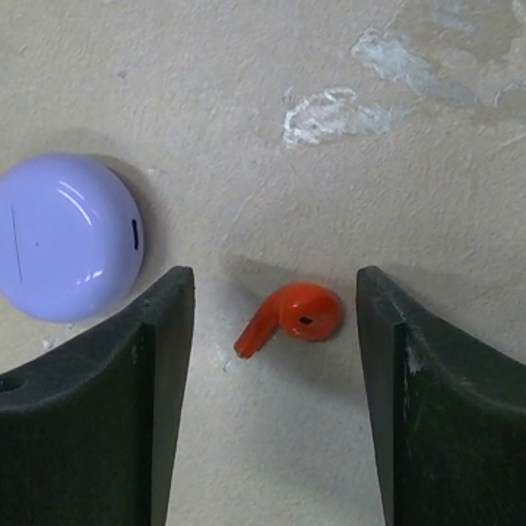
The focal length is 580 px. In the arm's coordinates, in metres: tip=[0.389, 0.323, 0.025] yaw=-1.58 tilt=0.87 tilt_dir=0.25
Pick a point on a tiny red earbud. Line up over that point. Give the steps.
Tiny red earbud: at (304, 310)
Spot straight below the gripper: (287, 274)
Error right in the picture ≈ 0.008 m
Error up in the picture ≈ -0.008 m
Picture right, in the arm's axes = (cos(yaw), sin(yaw)) = (cos(-1.58), sin(-1.58)) = (-0.009, -1.000)
Picture up, in the arm's axes = (-sin(yaw), cos(yaw)) = (1.000, -0.009)
Move = error right × picture right + error up × picture up = 0.008 × (-0.009, -1.000) + (-0.008) × (1.000, -0.009) = (-0.008, -0.008) m
Target = tip + move = (0.389, 0.323) + (-0.008, -0.008) = (0.381, 0.315) m
Length of the move = √((-0.008)² + (-0.008)²) = 0.011 m
Lined up before the move (within 0.02 m)? 0.011 < 0.02, so yes
